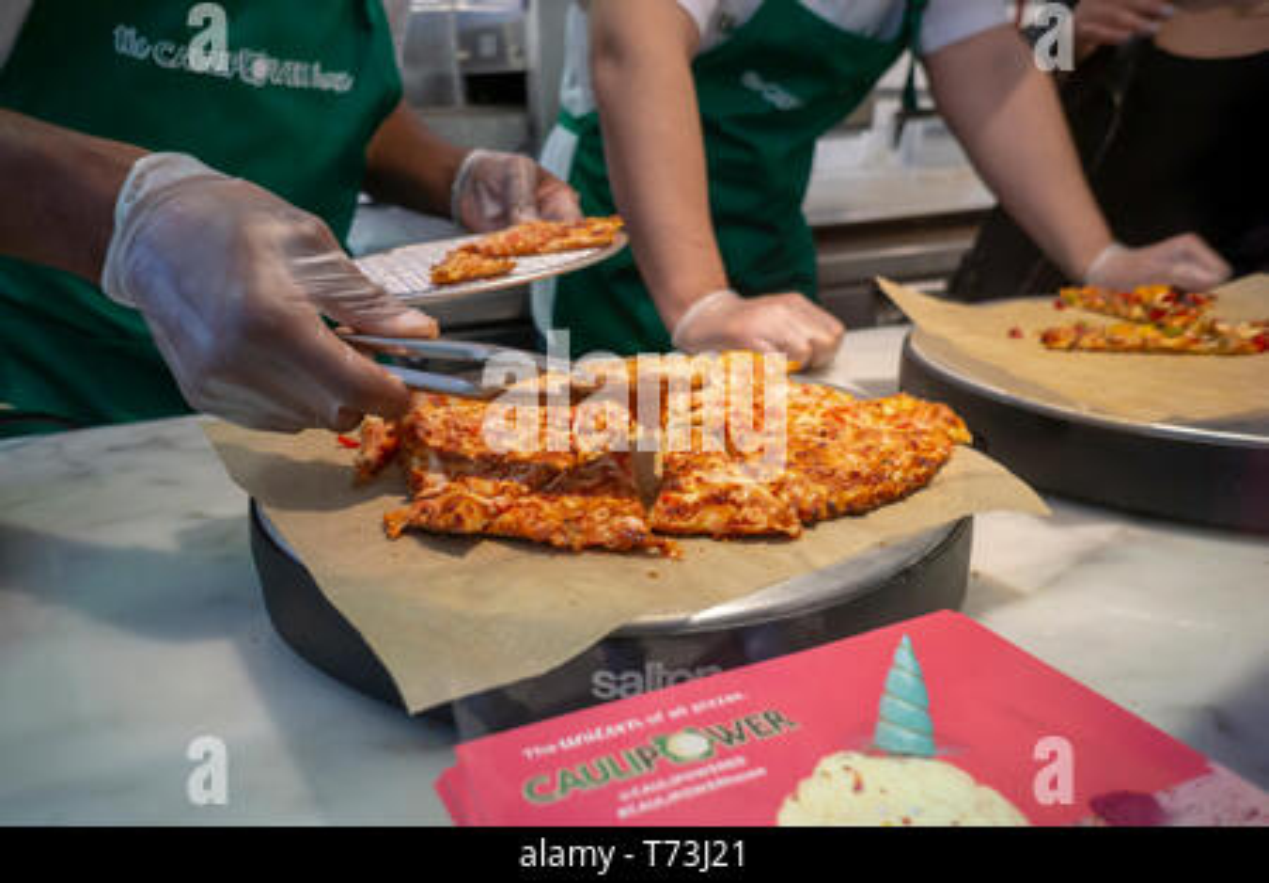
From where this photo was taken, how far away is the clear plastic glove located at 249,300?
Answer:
0.591m.
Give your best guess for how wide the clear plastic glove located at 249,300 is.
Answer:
0.107m.
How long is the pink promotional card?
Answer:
0.296m.
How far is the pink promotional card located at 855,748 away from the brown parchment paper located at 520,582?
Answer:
0.177m.
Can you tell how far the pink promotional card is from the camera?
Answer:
0.469m.
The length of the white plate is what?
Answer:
0.191m.
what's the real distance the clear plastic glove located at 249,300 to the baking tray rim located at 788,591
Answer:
0.285m.
